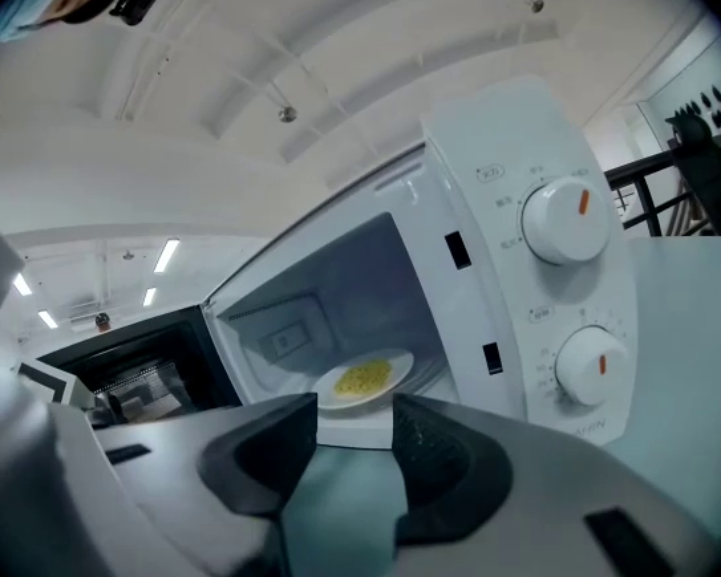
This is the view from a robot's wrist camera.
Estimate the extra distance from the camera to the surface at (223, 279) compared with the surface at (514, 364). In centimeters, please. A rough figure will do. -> 12 centimeters
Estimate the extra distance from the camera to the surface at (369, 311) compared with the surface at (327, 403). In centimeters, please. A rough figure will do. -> 23 centimeters
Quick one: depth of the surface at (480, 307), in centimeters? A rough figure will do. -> 12 centimeters
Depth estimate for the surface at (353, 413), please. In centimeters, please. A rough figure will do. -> 21 centimeters
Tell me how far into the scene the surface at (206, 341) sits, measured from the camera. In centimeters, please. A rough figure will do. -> 24 centimeters
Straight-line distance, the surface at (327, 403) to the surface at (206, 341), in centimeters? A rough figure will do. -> 20 centimeters
